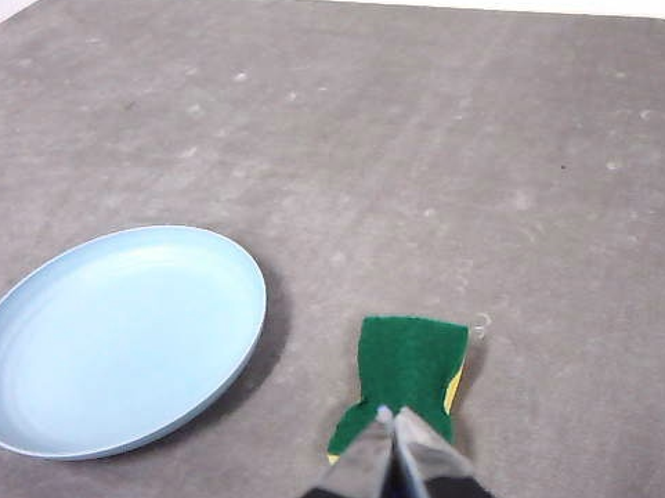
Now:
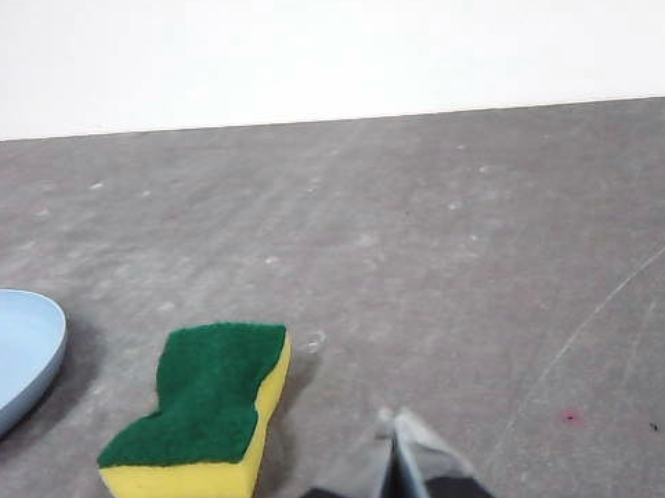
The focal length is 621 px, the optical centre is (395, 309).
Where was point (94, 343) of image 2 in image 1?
[281, 292]
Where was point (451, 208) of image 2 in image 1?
[610, 168]
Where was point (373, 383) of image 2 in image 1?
[540, 385]
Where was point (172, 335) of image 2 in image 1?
[366, 319]
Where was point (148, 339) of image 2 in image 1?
[328, 295]
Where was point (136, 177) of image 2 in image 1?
[277, 70]
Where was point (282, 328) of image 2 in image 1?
[465, 329]
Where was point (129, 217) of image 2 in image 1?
[281, 130]
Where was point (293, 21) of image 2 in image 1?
out of view
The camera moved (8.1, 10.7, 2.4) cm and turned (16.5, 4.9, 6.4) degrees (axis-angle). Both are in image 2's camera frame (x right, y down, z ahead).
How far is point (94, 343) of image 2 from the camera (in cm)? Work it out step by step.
Same point in image 1: (281, 292)
Lens distortion: small
Without the rotation = (281, 292) rotated by (-16.5, -4.9, -6.4) degrees = (229, 493)
Parallax in y = 493 − 343 = 150 px
Pixels from centre = 493 − 309 = 184 px
Depth = (focal length × move down − pixels from centre × move ahead) ÷ parallax = (621 × 10.7 − 184 × 2.4) ÷ 150 = (6644.7 − 441.6) ÷ 150 = 6203.1 ÷ 150 = 41.4 cm
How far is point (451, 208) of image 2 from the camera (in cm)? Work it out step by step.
Same point in image 1: (610, 168)
Lens distortion: small
Without the rotation = (610, 168) rotated by (-16.5, -4.9, -6.4) degrees = (541, 331)
Parallax in y = 331 − 208 = 123 px
Pixels from centre = 331 − 309 = 22 px
Depth = (focal length × move down − pixels from centre × move ahead) ÷ parallax = (621 × 10.7 − 22 × 2.4) ÷ 123 = (6644.7 − 52.8) ÷ 123 = 6591.9 ÷ 123 = 53.6 cm
